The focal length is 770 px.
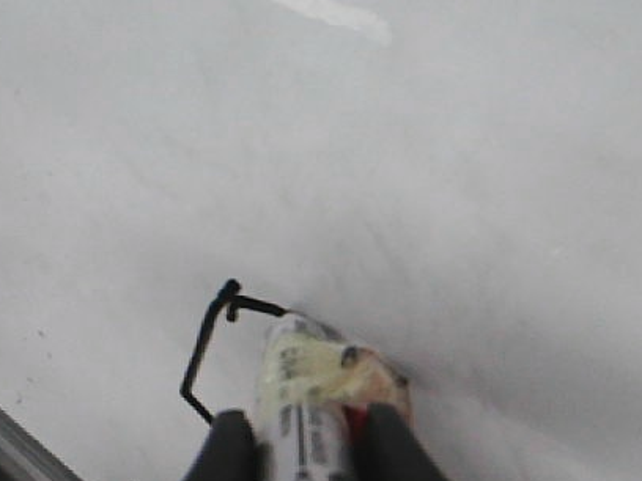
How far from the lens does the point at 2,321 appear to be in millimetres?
269

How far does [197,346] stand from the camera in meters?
0.219

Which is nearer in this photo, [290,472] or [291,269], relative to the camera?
[290,472]

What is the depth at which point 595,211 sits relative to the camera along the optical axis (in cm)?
15.3

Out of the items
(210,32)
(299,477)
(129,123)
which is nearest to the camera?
(299,477)

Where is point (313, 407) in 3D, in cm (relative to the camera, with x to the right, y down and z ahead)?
(-0.1, 2.4, 11.1)

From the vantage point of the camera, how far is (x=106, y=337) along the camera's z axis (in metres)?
0.240

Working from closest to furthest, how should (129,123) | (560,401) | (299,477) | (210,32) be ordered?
(299,477), (560,401), (210,32), (129,123)

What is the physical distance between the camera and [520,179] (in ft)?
0.525

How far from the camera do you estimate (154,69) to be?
20.9 cm

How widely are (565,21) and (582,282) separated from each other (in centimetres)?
5.1

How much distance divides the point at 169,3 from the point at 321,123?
0.181 feet

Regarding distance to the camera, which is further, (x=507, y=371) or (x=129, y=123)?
(x=129, y=123)

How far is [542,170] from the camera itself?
15.7 centimetres

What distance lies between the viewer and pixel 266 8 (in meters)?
0.186

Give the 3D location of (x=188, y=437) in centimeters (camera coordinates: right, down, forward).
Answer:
(-4.0, 5.9, 22.9)

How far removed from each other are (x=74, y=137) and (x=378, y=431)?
162mm

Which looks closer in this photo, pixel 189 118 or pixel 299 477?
pixel 299 477

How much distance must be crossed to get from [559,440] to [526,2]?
0.299 ft

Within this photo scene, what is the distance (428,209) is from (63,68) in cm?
12.2

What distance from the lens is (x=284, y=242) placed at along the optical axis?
0.196 m

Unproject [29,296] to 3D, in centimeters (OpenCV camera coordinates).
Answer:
(-9.8, 1.9, 25.8)

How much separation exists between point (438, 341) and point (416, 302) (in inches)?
0.41
